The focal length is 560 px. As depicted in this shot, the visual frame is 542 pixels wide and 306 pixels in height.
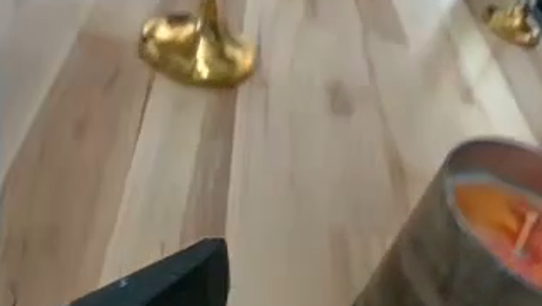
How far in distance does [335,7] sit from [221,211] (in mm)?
259

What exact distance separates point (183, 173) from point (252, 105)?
0.073 meters

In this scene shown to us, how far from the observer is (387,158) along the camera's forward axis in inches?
12.91

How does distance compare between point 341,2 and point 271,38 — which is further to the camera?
point 341,2

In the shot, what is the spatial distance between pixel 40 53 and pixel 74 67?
0.018m

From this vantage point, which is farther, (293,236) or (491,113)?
(491,113)

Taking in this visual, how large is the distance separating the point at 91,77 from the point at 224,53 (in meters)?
0.076

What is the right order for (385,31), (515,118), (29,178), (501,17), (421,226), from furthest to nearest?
(501,17), (385,31), (515,118), (29,178), (421,226)

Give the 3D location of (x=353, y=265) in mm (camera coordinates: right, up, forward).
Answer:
(39, -53, 258)

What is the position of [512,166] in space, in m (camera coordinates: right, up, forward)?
(0.093, -0.005, 0.202)

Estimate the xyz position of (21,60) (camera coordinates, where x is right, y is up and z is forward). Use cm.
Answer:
(-12.2, 4.6, 30.9)

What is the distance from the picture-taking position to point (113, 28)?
0.352m

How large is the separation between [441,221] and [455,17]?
0.413 meters

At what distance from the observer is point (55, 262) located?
22.5cm

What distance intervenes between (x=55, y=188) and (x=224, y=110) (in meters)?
0.103

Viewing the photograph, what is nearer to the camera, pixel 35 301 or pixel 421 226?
pixel 421 226

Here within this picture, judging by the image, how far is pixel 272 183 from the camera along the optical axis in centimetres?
28.8

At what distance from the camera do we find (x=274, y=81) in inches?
14.08

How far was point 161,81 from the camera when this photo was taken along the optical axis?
0.326 meters

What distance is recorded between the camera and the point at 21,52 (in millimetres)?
313

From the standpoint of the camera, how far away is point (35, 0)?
0.351 meters

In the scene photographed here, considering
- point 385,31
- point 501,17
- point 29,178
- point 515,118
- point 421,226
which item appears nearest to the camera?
point 421,226

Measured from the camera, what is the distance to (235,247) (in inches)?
9.89
